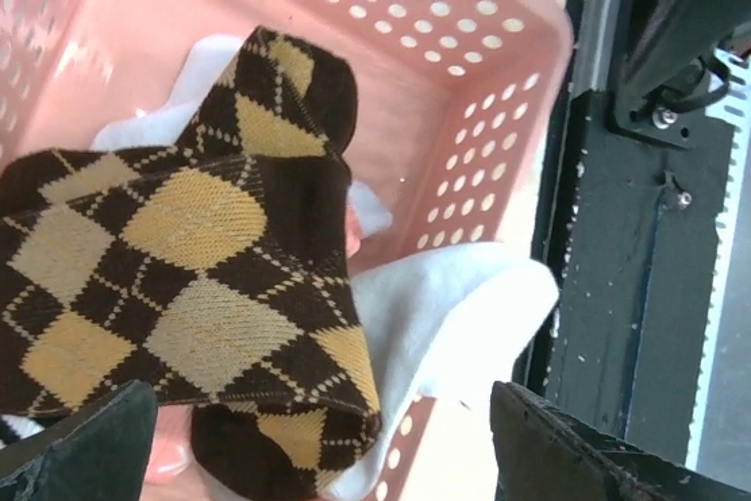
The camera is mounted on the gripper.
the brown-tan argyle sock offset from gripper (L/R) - left: 58 millimetres
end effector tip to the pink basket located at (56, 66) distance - 213 millimetres
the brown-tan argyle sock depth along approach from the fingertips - 59 millimetres
